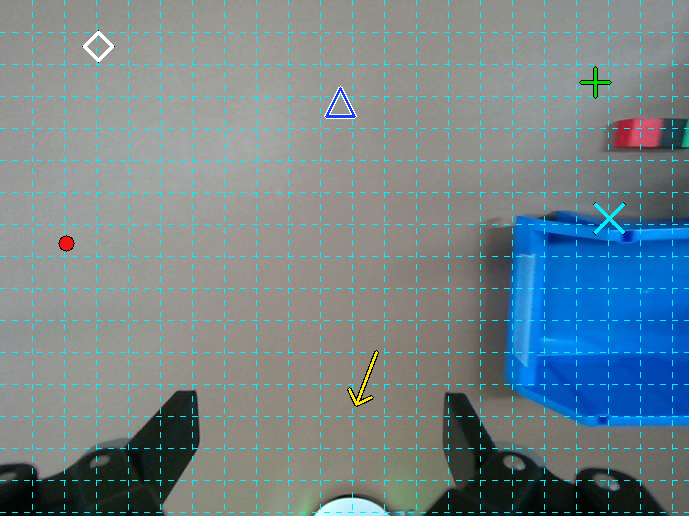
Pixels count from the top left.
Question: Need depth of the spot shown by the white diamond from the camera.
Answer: 548 mm

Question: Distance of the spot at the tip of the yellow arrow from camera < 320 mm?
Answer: no

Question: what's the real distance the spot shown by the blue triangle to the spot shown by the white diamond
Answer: 330 mm

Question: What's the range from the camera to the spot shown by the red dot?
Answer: 614 mm

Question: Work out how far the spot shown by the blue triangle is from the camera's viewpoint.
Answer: 555 mm

